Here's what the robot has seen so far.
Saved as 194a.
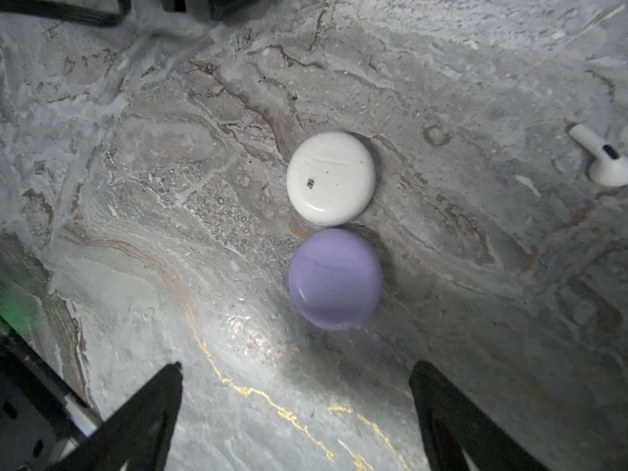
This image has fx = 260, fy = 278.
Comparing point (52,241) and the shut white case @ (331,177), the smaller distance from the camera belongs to the shut white case @ (331,177).
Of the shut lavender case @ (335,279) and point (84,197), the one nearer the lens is the shut lavender case @ (335,279).
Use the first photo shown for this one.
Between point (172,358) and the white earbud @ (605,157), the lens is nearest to the white earbud @ (605,157).
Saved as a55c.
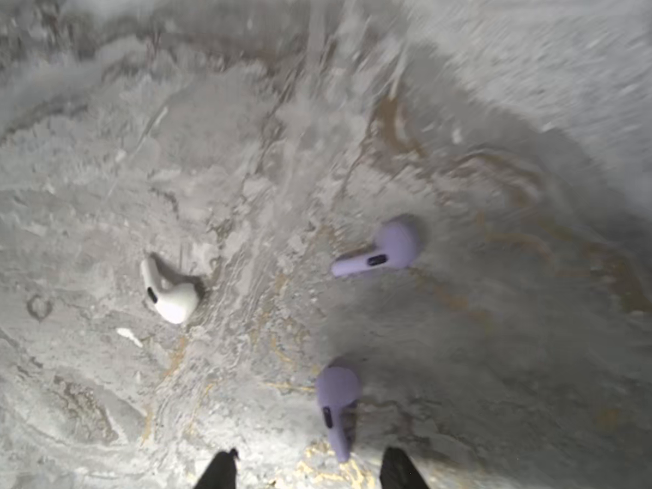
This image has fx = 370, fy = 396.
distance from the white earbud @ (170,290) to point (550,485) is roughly 155 millimeters
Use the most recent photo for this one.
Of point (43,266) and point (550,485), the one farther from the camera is point (43,266).
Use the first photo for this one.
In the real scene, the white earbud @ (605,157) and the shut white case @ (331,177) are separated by 123 millimeters, point to point.
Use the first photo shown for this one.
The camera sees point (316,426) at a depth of 147 millimeters.
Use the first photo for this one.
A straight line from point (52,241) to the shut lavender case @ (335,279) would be 226 millimeters long.
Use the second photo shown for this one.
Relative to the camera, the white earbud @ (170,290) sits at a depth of 146 millimeters.
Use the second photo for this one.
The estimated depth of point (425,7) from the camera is 155 millimeters.
